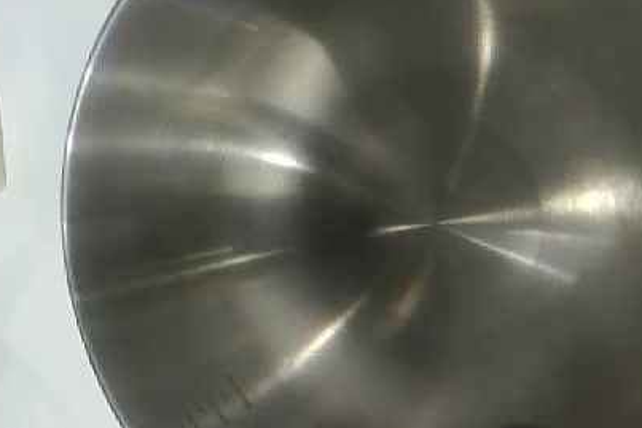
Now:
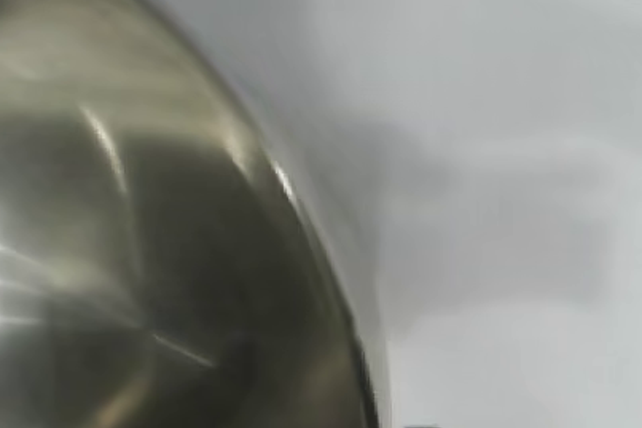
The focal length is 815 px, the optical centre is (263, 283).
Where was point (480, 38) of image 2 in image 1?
out of view
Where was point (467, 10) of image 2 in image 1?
out of view
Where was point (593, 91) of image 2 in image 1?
out of view
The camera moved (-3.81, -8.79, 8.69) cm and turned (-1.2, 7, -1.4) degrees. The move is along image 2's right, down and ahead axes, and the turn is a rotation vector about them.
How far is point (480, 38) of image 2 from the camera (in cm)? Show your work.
Match in image 1: out of view, so can't triangulate
Depth ≈ 18.1 cm
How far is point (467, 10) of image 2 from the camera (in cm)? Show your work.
Match in image 1: out of view, so can't triangulate
Depth ≈ 18.1 cm
